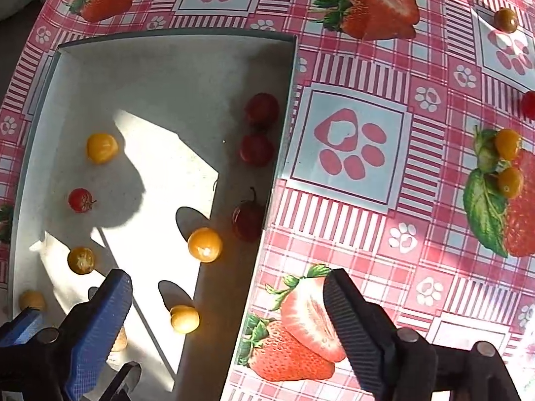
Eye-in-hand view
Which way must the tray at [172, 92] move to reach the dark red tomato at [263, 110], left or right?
right
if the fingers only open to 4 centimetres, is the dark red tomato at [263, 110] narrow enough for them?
yes
